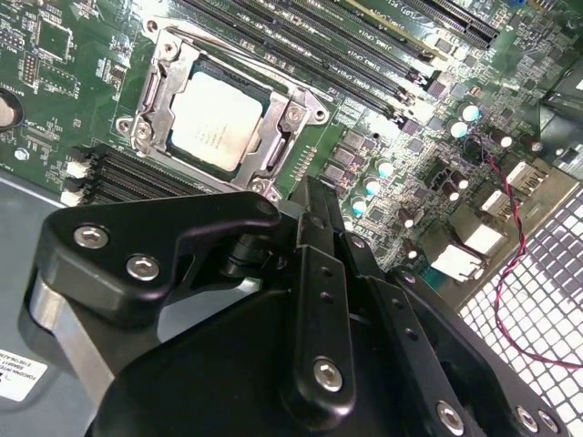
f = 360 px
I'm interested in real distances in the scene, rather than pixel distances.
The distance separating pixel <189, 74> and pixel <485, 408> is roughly 18.1 cm.
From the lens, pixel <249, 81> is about 18.5 cm away.
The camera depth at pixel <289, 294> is 8.7 cm.
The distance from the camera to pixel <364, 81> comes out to 18.3 cm.
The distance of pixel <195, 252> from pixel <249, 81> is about 12.2 cm.
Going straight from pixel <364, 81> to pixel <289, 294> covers 13.5 cm.
